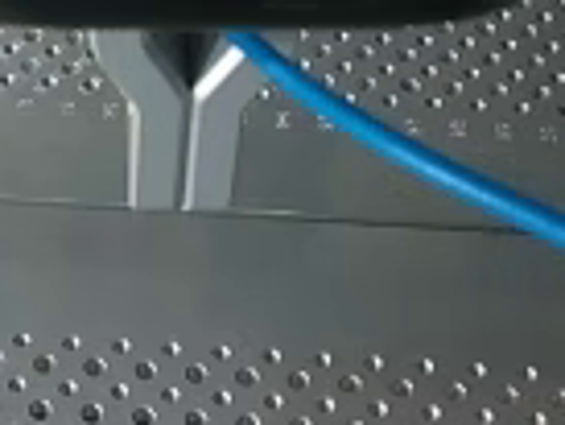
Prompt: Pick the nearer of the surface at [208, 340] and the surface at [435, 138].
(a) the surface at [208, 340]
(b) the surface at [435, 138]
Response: (a) the surface at [208, 340]

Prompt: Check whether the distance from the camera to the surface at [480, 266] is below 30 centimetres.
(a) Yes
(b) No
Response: (b) No

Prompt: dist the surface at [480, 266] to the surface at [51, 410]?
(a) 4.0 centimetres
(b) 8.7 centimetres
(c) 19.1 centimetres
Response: (c) 19.1 centimetres

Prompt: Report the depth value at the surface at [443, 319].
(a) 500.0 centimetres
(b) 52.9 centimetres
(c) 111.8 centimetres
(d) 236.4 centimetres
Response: (b) 52.9 centimetres

